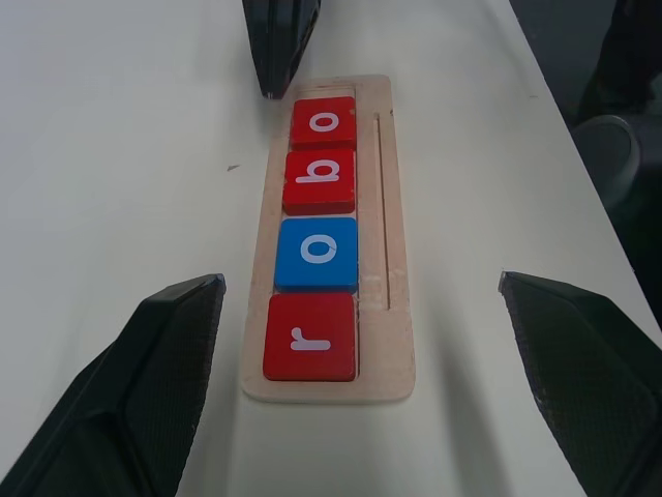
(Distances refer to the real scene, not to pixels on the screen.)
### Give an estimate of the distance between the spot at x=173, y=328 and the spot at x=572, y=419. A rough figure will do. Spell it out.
three inches

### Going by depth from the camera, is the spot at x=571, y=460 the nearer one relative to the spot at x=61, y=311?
yep

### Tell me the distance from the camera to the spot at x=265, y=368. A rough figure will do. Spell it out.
five inches

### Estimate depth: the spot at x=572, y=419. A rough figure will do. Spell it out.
three inches

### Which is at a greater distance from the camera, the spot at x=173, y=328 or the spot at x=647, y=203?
the spot at x=647, y=203

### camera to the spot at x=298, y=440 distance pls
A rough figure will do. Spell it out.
five inches

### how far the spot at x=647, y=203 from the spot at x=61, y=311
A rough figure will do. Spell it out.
fourteen inches

